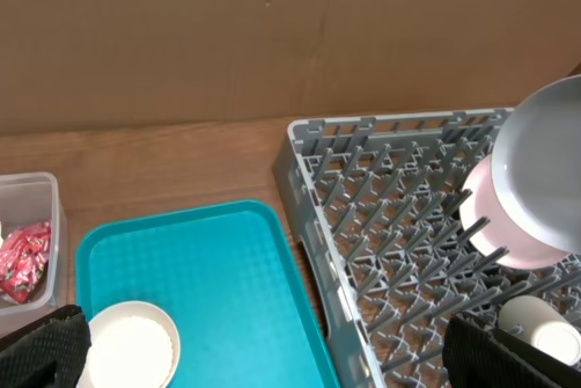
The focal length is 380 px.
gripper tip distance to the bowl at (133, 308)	42.8 centimetres
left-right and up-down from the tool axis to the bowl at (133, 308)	16.9 centimetres left; 26.7 centimetres down
